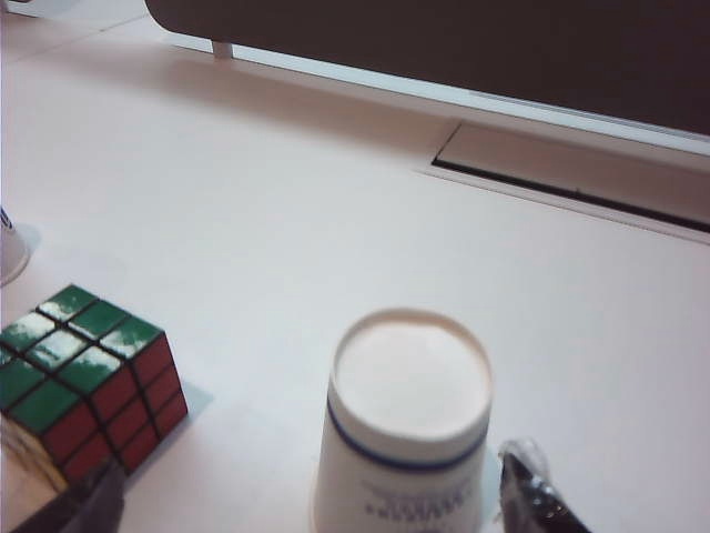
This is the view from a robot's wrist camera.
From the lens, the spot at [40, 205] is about 0.37 meters away.
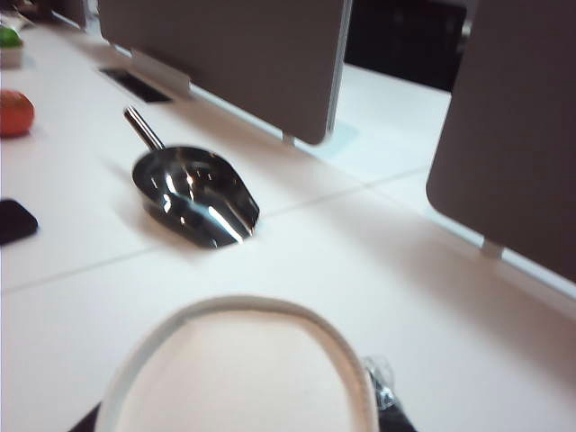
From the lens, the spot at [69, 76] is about 1.00 meters away.
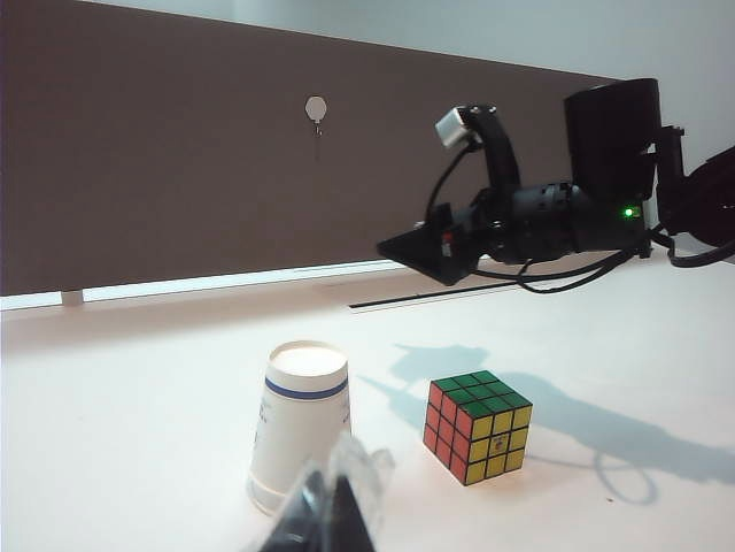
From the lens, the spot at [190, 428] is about 0.43 meters away.
